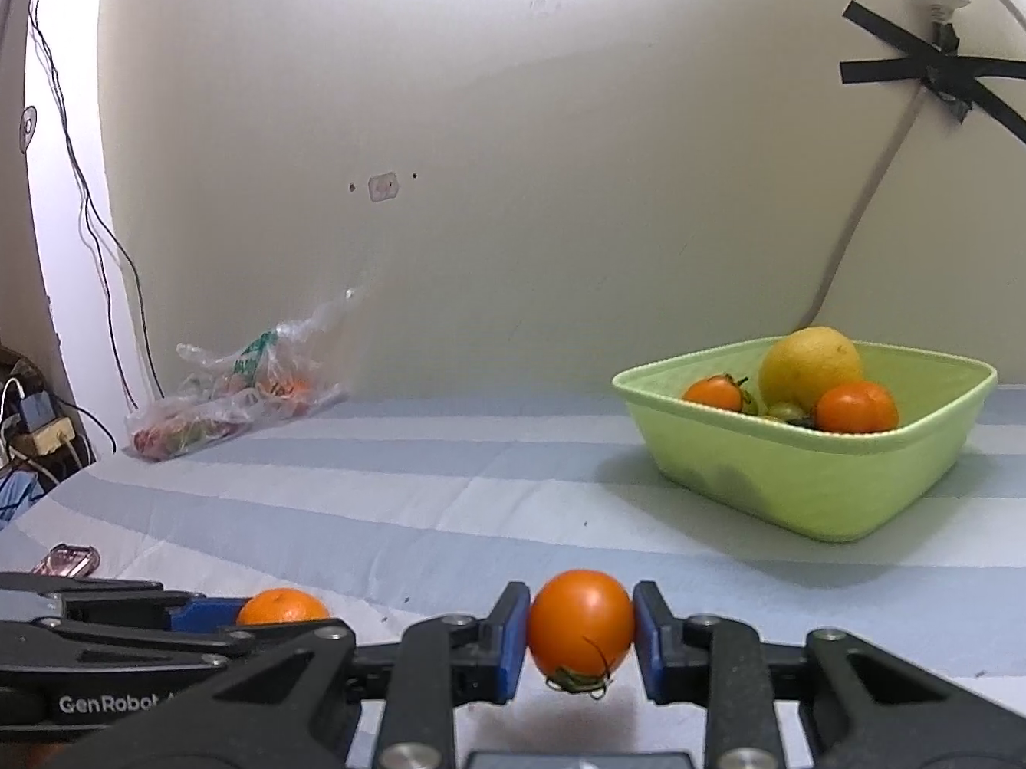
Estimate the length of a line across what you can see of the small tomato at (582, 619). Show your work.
True size ≈ 3.0 cm
Edge pixels: (569, 692), (592, 570)
Size in pixels = √((592 − 569)² + (692 − 570)²) = 124 px
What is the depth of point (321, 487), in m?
0.37
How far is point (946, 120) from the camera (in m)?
0.31
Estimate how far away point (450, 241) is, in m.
0.49
